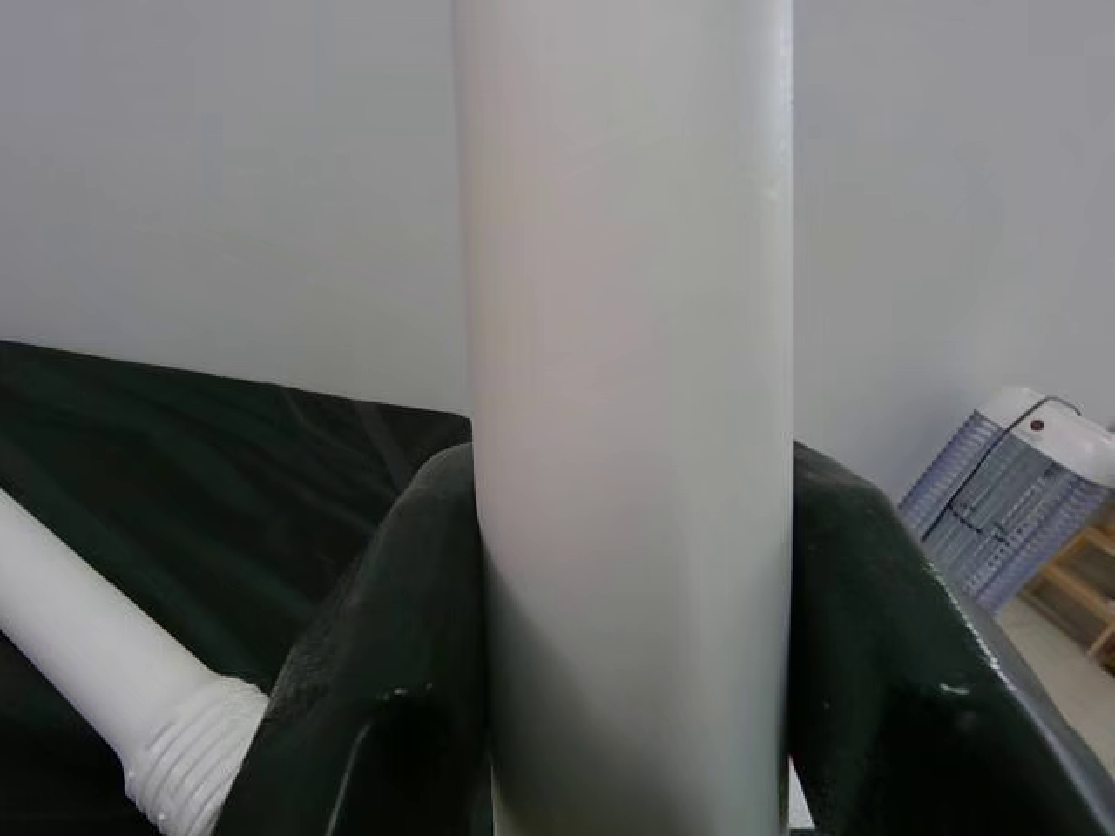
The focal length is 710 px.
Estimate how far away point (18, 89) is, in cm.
34.4
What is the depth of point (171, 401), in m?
0.434
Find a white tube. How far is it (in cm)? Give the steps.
Location: (624, 122)
Endpoints: (474, 417), (790, 417)
Size in the image = 790 - 474 = 316 px
True size ≈ 3.0 cm
Depth = focal length · true size / size in the image = 710 · 3.0 / 316 = 6.7 cm
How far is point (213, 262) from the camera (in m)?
0.428
